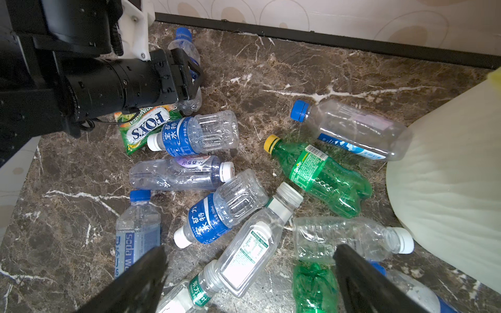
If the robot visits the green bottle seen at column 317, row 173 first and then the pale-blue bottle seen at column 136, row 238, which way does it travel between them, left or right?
left
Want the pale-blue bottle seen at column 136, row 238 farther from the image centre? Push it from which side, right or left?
right
